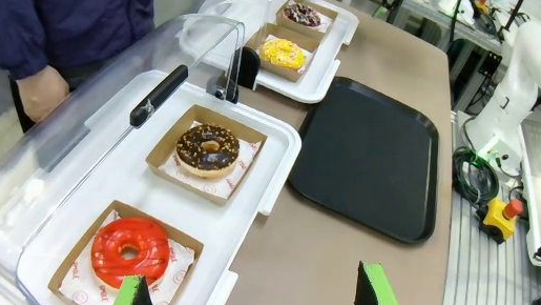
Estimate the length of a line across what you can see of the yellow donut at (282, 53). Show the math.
Physical size ~ 9.1 cm
Edge pixels: (261, 46), (305, 59)
Apparent size = sqrt((305 - 261)**2 + (59 - 46)**2) = 46 px
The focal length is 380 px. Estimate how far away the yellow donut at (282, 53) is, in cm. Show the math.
Distance = focal length * physical size / apparent size = 380 * 9.1 / 46 = 75.2 cm
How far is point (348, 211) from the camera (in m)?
0.553
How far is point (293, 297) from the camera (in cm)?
45.5
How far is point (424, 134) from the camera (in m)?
0.704
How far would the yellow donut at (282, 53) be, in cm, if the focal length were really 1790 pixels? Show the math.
Distance = focal length * physical size / apparent size = 1790 * 9.1 / 46 = 354.1 cm
